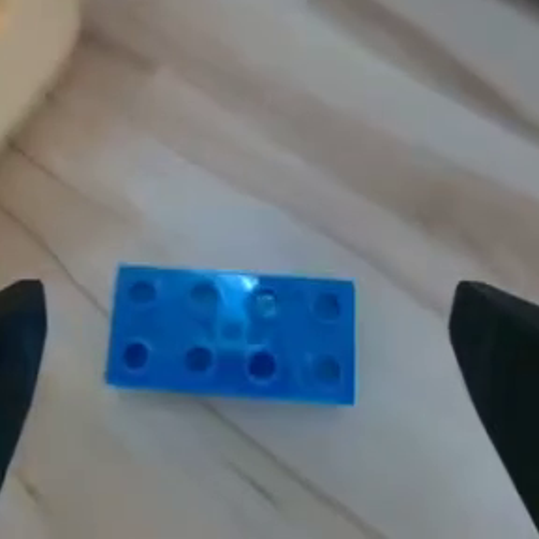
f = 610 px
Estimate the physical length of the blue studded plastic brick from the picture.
Probably 6.2 centimetres.
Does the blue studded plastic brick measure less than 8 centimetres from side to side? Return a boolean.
true
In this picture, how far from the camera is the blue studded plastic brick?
The depth is 15.6 centimetres.
